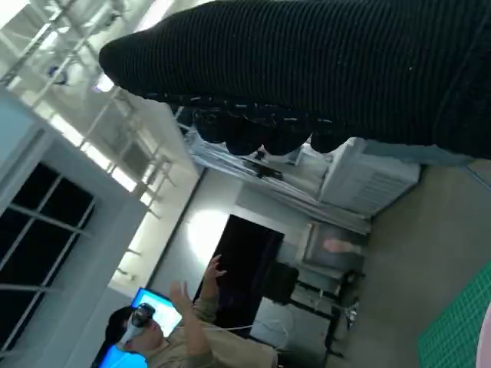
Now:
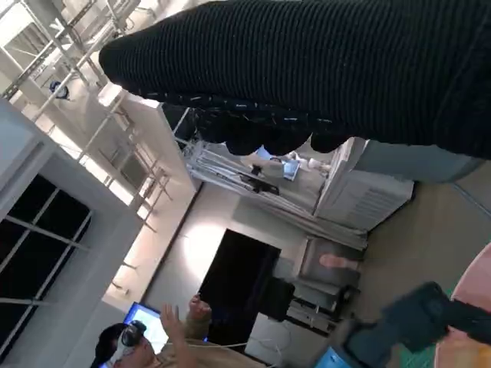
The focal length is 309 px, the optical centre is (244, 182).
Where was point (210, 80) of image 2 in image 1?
on the gripper
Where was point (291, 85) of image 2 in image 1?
on the gripper
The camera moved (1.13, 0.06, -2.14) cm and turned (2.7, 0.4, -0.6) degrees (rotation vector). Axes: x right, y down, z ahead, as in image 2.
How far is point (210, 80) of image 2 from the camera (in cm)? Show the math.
Same point in image 1: it moves with the camera, so can't triangulate
Depth by eye ≈ 7.5 cm
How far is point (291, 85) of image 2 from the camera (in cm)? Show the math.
Same point in image 1: it moves with the camera, so can't triangulate
Depth by eye ≈ 7.0 cm
